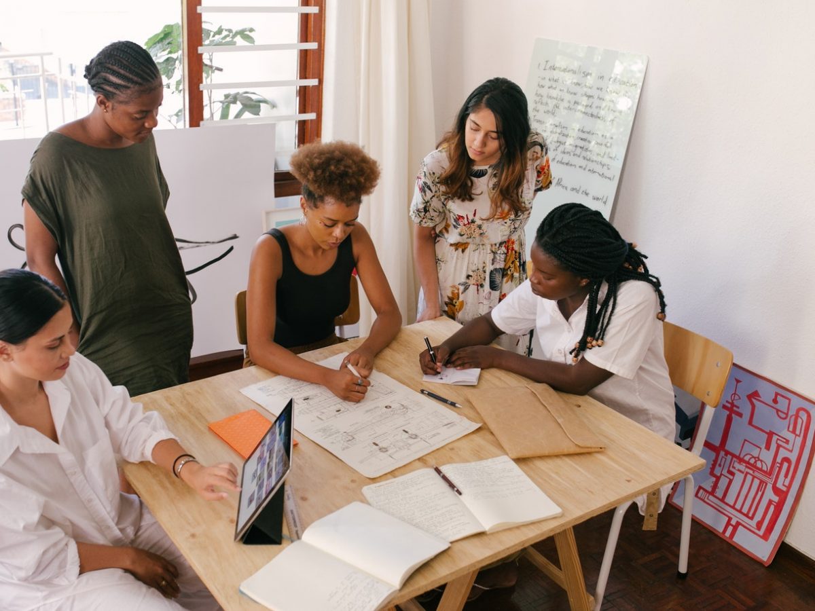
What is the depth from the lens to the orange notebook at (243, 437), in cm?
181.1
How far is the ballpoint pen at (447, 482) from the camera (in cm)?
165.0
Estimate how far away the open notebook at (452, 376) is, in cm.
212.5
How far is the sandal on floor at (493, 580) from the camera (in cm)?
239.1
